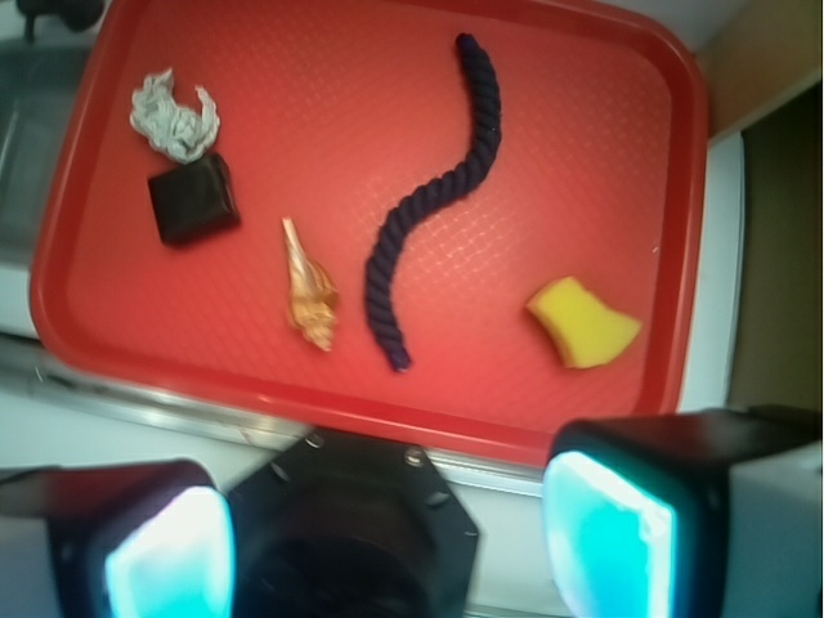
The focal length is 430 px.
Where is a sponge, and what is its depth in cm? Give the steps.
Location: (590, 334)
Edge pixels: (533, 297), (619, 354)
Size in the image = sqrt((619 - 533)^2 + (354 - 297)^2) = 103 px
True size: about 5.8 cm
Depth = focal length * true size / size in the image = 430 * 5.8 / 103 = 24.2 cm
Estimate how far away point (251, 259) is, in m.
0.27
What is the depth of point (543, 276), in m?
0.27
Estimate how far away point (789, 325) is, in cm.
23.0
